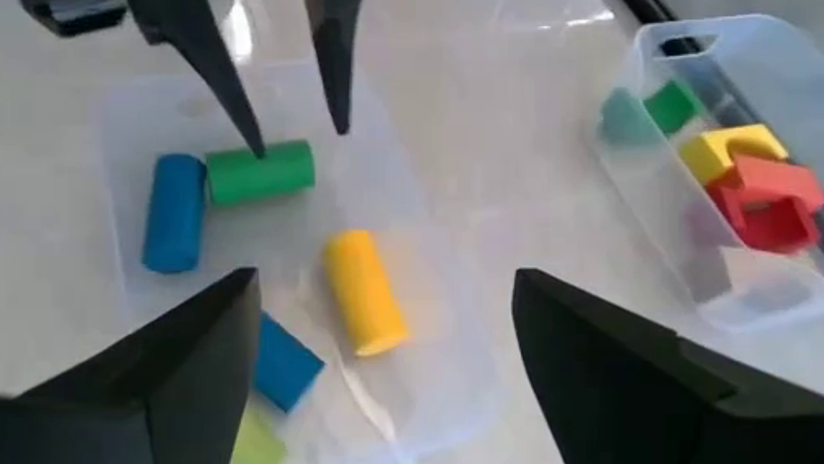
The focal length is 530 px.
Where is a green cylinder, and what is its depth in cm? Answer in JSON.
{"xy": [259, 172], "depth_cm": 29.9}
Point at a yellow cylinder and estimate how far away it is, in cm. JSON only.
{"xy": [362, 289], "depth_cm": 27.4}
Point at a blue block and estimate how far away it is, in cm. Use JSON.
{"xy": [285, 361], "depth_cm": 24.6}
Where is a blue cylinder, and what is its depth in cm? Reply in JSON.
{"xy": [174, 210], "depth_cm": 27.9}
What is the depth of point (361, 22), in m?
0.427
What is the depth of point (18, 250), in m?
0.289
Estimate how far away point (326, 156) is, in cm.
35.2
